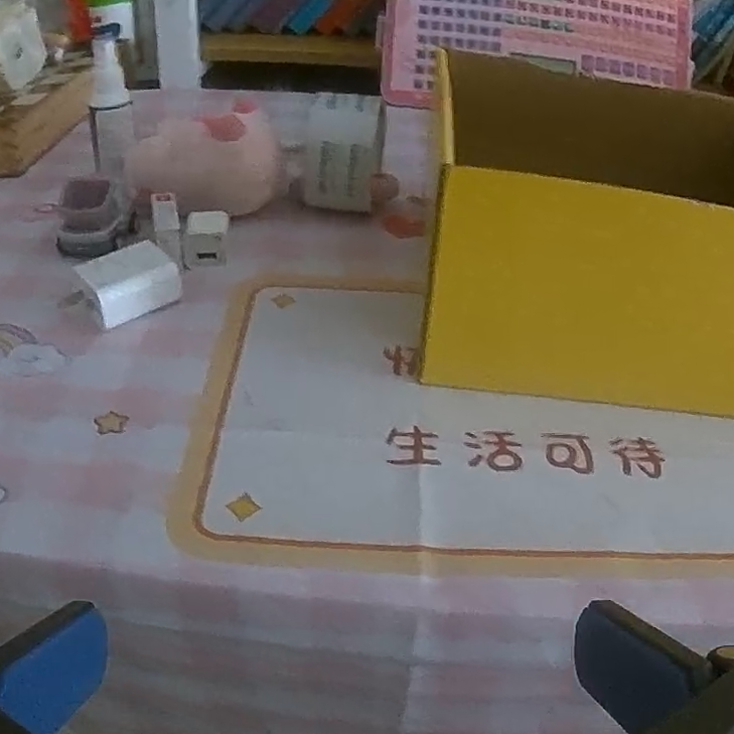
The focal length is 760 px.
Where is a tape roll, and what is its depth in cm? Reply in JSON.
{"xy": [347, 153], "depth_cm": 45.5}
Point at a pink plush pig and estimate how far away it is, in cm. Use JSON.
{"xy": [208, 163], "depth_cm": 45.5}
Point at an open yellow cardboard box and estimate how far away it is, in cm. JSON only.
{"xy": [644, 294], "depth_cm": 32.2}
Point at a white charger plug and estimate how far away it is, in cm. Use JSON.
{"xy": [126, 284], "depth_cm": 39.4}
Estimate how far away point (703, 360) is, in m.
0.341
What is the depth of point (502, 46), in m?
0.662
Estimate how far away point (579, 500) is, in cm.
32.0
